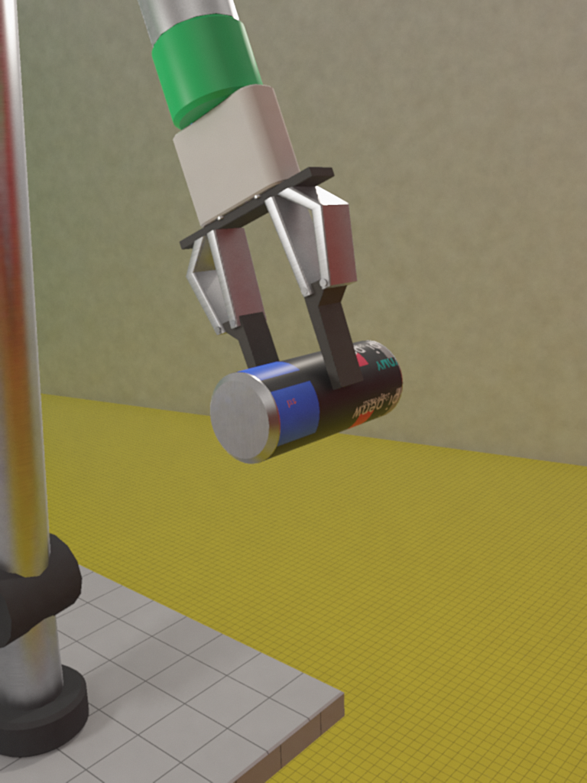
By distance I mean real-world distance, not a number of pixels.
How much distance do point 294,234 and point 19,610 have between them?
40.2 cm

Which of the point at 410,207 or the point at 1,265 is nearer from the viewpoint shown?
the point at 1,265

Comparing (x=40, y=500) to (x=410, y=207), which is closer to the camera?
(x=40, y=500)

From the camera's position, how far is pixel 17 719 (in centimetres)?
72.9

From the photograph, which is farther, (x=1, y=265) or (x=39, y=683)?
(x=39, y=683)

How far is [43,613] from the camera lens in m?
0.72

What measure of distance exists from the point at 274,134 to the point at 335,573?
2.46 metres

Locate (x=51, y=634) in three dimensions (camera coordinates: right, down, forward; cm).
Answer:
(-21.2, 21.2, 74.3)

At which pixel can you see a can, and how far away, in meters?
(299,402), 0.478 meters

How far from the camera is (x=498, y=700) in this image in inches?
85.69

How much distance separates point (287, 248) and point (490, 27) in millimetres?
3328

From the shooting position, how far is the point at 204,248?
549 mm

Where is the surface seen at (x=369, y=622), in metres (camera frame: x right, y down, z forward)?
(0.228, 0.691, 2.545)

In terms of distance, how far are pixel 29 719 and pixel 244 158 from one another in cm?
51.5

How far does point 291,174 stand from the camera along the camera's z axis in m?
0.50

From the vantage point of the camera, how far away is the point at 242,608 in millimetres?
2638

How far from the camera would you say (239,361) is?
4.36 m

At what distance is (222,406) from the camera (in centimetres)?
48.3
